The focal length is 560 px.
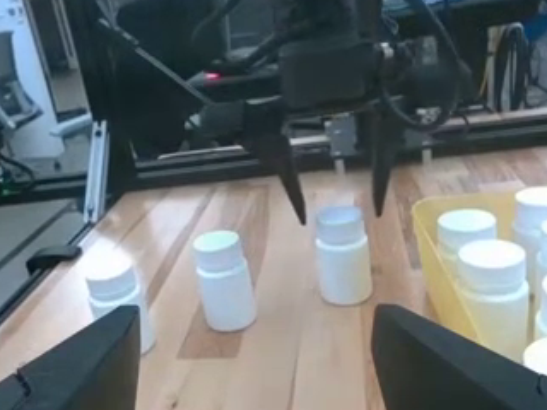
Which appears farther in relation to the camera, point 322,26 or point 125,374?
point 322,26

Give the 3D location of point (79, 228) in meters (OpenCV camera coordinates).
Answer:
(-0.259, 0.031, 0.718)

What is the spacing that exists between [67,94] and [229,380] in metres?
4.172

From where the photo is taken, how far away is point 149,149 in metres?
0.812

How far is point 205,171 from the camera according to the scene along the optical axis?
2.563 ft

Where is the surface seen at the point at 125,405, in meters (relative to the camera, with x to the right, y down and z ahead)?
(-0.025, 0.033, 0.089)

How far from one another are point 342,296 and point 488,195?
0.127 meters

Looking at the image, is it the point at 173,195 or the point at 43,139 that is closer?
the point at 173,195

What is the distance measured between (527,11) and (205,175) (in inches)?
31.54

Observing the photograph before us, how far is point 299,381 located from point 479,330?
0.369ft

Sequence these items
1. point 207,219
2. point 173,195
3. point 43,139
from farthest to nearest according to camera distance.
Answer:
point 43,139, point 173,195, point 207,219

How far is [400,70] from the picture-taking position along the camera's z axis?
380mm

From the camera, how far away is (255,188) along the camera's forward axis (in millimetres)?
731

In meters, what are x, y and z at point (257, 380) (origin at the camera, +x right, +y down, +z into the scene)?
(-0.011, 0.116, 0.366)

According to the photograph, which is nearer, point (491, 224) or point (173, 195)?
point (491, 224)

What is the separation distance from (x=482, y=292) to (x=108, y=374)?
289 millimetres

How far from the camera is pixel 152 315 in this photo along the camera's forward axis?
461 millimetres

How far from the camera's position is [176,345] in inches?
16.25

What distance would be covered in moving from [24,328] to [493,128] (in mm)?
618

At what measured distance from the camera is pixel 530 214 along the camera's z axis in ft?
1.292

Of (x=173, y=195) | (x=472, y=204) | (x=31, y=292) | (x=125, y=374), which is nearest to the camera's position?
(x=125, y=374)

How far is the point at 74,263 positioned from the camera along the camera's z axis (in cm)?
58.7

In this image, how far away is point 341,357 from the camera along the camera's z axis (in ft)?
1.239
